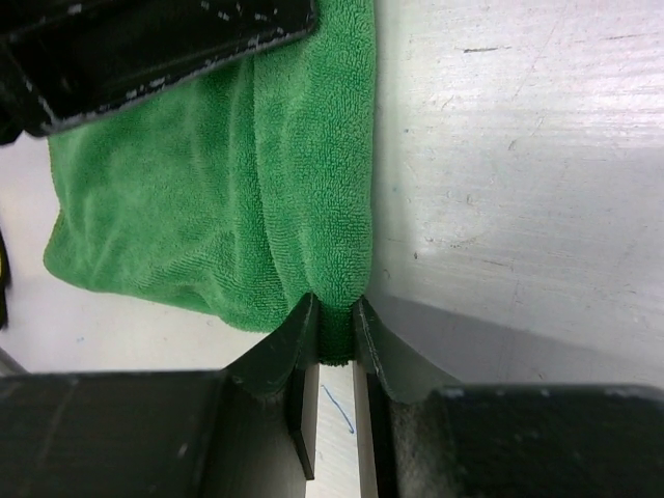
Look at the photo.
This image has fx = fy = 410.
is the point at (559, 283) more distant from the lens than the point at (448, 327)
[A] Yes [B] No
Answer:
B
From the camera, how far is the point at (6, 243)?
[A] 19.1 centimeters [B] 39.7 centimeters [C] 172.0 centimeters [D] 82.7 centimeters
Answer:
B
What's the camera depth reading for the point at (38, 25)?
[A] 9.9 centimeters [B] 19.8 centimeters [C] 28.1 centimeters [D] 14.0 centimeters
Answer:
A
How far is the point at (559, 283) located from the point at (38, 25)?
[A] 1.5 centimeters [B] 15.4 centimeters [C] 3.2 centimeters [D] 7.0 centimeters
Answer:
B
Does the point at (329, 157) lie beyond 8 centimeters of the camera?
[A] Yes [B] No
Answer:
A
